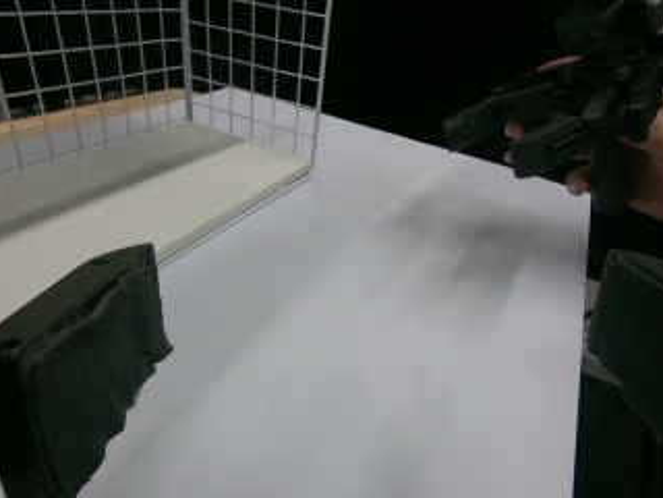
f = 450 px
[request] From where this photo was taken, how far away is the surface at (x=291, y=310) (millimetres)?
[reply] ~270 millimetres
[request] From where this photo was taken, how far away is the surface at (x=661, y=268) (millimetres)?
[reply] ~86 millimetres
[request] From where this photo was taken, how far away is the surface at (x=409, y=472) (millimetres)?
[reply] ~193 millimetres
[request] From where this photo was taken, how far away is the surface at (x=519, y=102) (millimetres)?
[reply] ~327 millimetres
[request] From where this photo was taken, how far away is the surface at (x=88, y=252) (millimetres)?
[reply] ~269 millimetres
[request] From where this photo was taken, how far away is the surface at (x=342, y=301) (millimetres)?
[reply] ~283 millimetres
